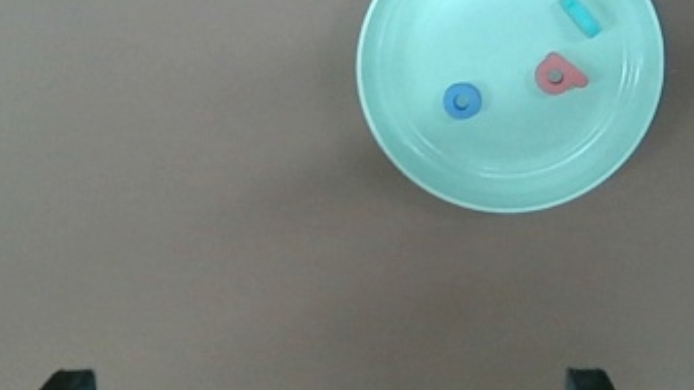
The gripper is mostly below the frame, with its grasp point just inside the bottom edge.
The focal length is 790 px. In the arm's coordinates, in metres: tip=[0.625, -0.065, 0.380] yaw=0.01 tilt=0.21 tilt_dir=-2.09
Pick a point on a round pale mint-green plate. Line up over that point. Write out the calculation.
Round pale mint-green plate: pixel (466, 9)
Going straight down, the gripper lands at: (429, 27)
Error right in the picture ≈ 0.024 m
Error up in the picture ≈ 0.012 m
Picture right, in the arm's axes = (cos(yaw), sin(yaw)) = (cos(0.01), sin(0.01)) = (1.000, 0.010)
Picture up, in the arm's axes = (-sin(yaw), cos(yaw)) = (-0.010, 1.000)
Move = error right · picture right + error up · picture up = 0.024 · (1.000, 0.010) + 0.012 · (-0.010, 1.000) = (0.024, 0.012) m
Goal = tip + move = (0.625, -0.065) + (0.024, 0.012) = (0.649, -0.053) m
Distance to move = √(0.024² + 0.012²) = 0.027 m
Lined up before the move (within 0.02 m)? 0.027 ≥ 0.02, so no
